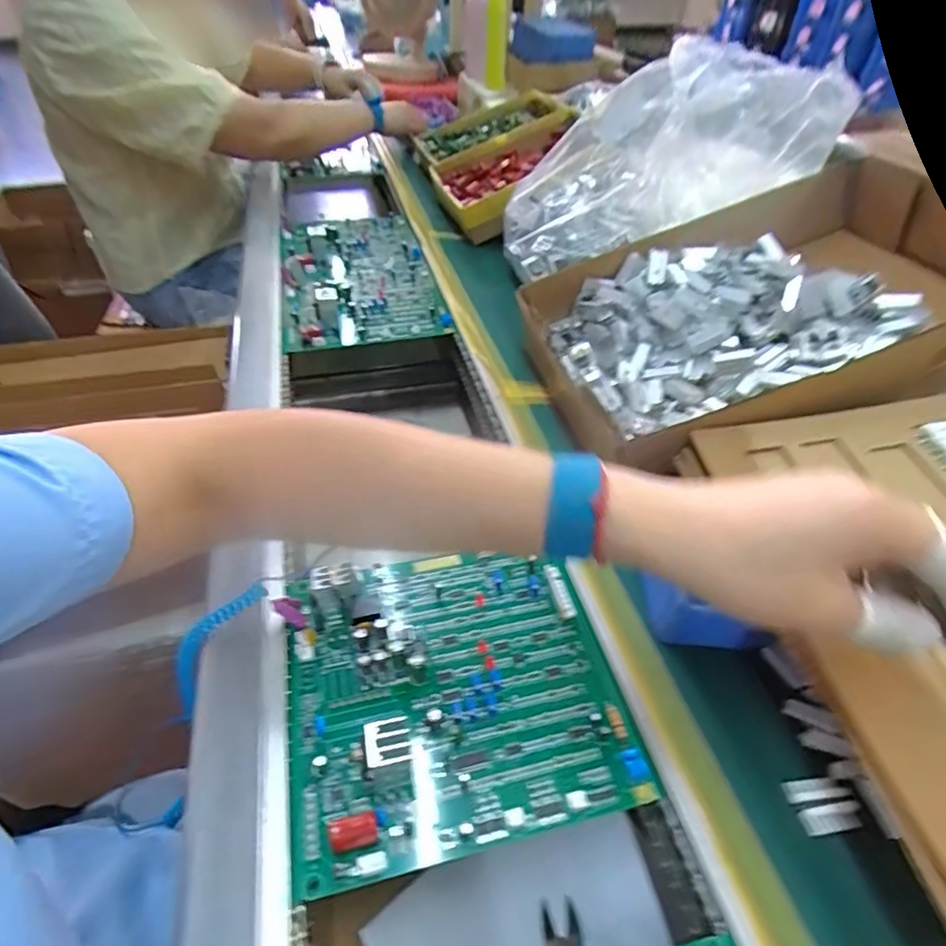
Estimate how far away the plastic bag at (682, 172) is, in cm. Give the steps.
Edges: (503, 223), (858, 87)
Real span ≈ 41.5 cm
Apparent span = sqrt((858 - 503)^2 + (223 - 87)^2) = 380 px
Focal length ≈ 550 px
Depth = focal length * real span / apparent span = 550 * 41.5 / 380 = 60.1 cm
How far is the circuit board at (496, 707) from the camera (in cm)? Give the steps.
Edges: (289, 777), (656, 777)
Real span ≈ 21.7 cm
Apparent span = 656 - 289 = 367 px
Depth = focal length * real span / apparent span = 550 * 21.7 / 367 = 32.5 cm
